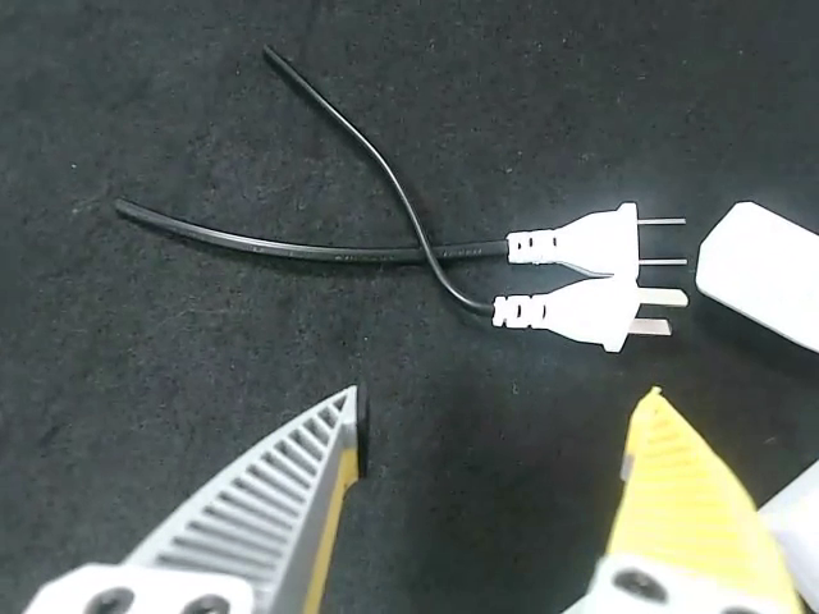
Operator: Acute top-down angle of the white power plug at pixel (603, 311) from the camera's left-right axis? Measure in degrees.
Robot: 0
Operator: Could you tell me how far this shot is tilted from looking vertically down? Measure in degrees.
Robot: 16
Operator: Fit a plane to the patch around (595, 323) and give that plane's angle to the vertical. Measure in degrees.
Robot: 42
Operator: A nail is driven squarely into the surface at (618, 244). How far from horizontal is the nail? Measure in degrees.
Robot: 73
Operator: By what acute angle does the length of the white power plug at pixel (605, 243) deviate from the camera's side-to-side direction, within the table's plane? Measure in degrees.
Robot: 2
